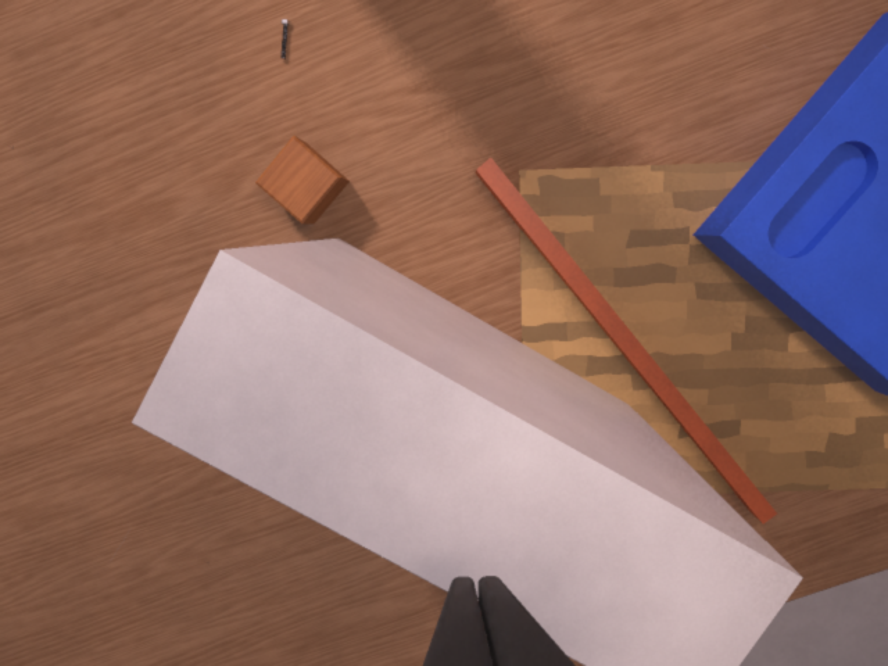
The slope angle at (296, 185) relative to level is 0°.
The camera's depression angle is 81°.
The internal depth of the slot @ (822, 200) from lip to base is 0.009 m.
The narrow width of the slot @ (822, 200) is 0.028 m.
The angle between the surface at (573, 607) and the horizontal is 0°.
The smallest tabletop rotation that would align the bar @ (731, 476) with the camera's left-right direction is 50°.
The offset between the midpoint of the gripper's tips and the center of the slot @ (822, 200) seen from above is 0.216 m.
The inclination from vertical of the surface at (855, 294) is 90°.
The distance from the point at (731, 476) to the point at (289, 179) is 0.312 m.
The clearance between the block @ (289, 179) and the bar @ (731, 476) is 0.074 m.
